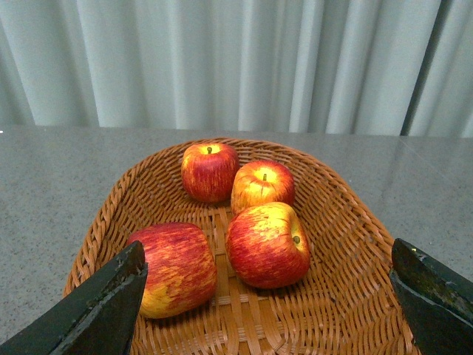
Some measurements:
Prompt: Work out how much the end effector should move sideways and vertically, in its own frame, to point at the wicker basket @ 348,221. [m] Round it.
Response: right: 0.09 m, down: 0.10 m

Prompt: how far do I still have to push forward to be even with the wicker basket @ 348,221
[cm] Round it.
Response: roughly 14 cm

